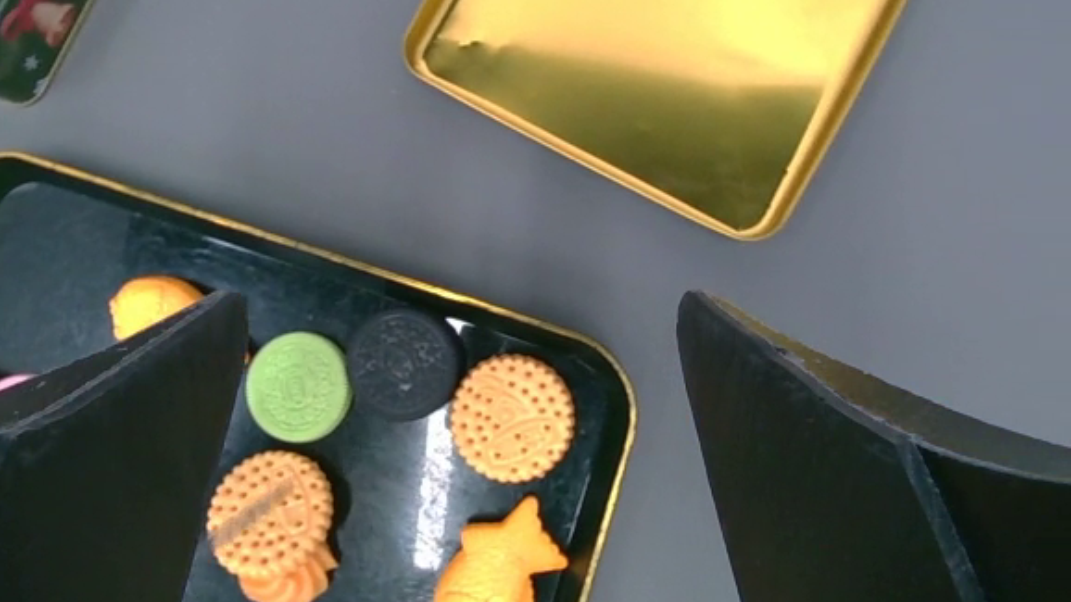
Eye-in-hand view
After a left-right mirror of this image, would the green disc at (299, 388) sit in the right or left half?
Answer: right
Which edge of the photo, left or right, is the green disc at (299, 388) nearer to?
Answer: left
